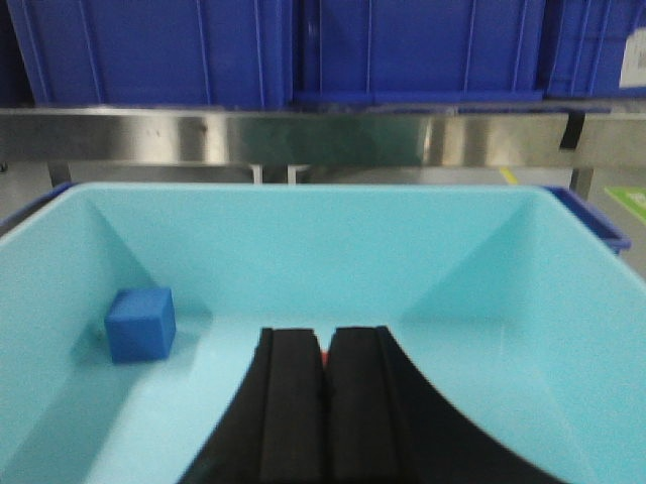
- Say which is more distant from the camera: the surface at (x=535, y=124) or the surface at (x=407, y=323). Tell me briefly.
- the surface at (x=535, y=124)
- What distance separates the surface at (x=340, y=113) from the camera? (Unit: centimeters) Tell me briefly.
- About 55.7 cm from the camera.
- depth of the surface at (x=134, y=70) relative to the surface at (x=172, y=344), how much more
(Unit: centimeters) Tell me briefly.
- Roughly 25.9 cm farther from the camera.
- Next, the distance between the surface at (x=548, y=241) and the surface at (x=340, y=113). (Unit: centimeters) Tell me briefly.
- ~30.2 cm
